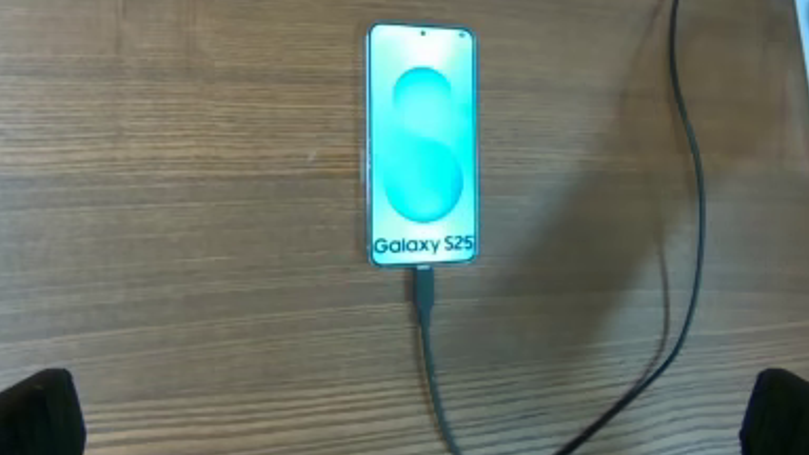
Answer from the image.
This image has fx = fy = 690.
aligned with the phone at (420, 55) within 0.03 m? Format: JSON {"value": false}
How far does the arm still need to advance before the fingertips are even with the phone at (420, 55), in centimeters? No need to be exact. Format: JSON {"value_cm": 33}
